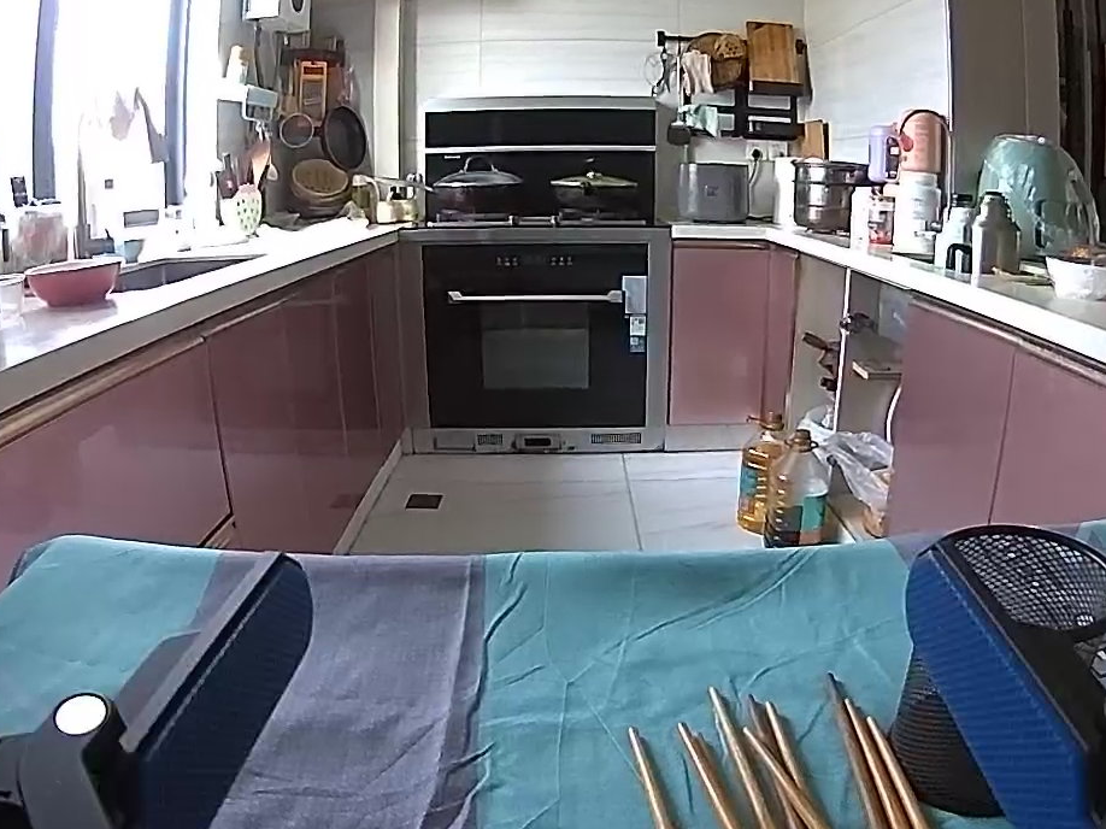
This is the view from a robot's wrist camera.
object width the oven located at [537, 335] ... 2.7 ft
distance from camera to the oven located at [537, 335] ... 7.9 ft
